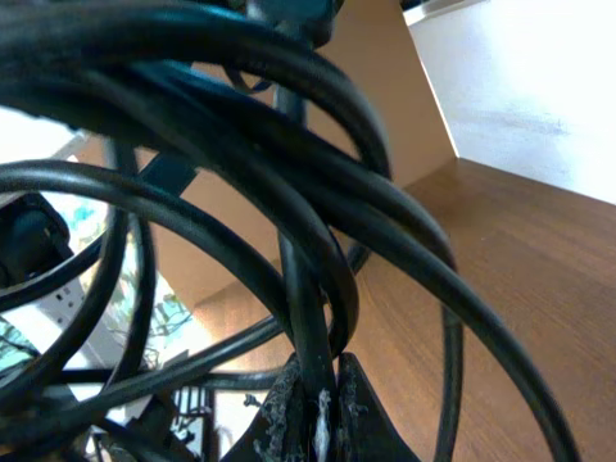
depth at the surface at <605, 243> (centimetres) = 59.5
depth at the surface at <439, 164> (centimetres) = 111.2
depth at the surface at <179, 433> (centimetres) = 64.9
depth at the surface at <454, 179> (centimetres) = 101.1
